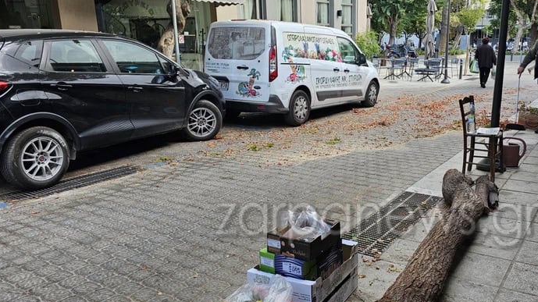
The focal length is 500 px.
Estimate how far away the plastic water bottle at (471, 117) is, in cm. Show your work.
Opposite edges: (470, 102), (471, 132)
Physical span ≈ 36.9 cm
Span in the image = sqrt((471 - 470)^2 + (132 - 102)^2) = 30 px
Distance from the camera = focal length * physical span / span in the image = 500 * 36.9 / 30 = 615.0 cm
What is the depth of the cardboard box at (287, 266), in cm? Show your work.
Opposite edges: (259, 258), (317, 274)
Physical span ≈ 36.0 cm
Span in the image = sqrt((317 - 259)^2 + (274 - 258)^2) = 60 px
Distance from the camera = focal length * physical span / span in the image = 500 * 36.0 / 60 = 300.0 cm
